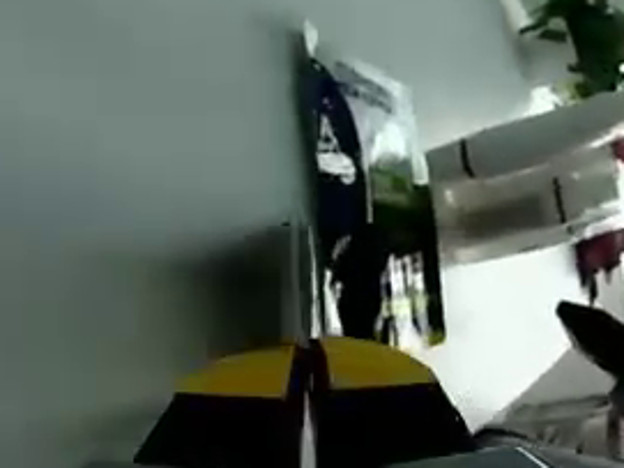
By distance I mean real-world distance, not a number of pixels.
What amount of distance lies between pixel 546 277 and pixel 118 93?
663mm

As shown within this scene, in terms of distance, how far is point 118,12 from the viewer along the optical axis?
129 mm

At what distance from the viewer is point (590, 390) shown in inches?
79.80

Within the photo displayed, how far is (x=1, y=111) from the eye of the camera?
3.84 inches

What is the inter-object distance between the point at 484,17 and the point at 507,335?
50.7 cm

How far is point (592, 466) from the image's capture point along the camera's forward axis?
0.898ft

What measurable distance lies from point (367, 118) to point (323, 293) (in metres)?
0.100

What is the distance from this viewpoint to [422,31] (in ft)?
1.211

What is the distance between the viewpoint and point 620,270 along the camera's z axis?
2054mm

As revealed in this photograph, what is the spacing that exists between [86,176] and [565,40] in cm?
103.7

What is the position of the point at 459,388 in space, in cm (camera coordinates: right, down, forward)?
(9.4, 10.4, 29.8)

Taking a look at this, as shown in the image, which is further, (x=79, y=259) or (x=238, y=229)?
(x=238, y=229)

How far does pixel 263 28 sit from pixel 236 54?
2.5cm

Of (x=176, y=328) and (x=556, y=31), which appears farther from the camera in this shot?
(x=556, y=31)

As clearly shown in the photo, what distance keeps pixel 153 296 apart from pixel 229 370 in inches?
1.47

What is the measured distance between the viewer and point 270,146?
18.2 centimetres

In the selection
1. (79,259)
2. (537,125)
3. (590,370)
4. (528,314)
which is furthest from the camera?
(590,370)

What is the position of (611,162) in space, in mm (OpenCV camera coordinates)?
(167, -30, 234)

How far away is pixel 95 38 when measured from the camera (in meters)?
0.122

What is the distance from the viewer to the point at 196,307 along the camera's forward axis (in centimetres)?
14.2

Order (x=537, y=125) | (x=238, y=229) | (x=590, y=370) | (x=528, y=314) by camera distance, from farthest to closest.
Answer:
(x=590, y=370) → (x=528, y=314) → (x=537, y=125) → (x=238, y=229)

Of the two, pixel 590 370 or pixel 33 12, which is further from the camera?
pixel 590 370

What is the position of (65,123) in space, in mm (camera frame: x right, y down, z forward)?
(-64, -26, 113)
